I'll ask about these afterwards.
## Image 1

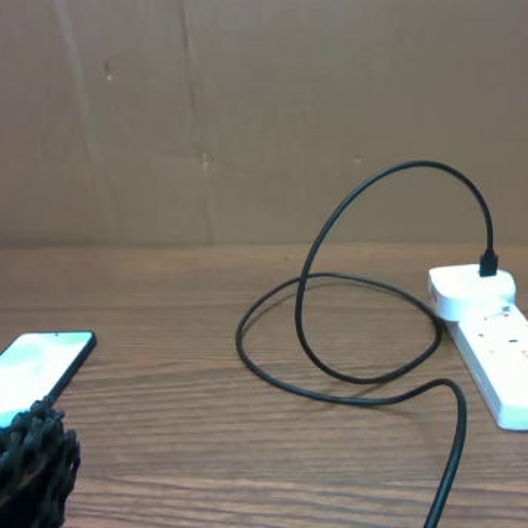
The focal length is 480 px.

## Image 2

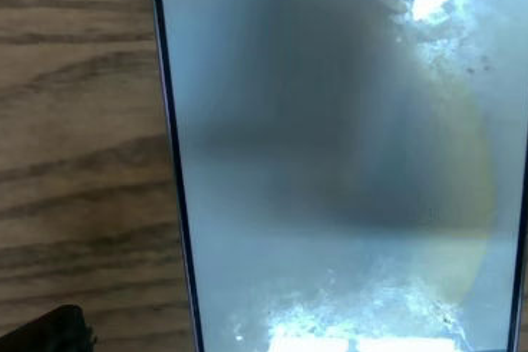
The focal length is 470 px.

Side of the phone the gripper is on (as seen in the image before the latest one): right
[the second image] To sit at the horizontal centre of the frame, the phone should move left.
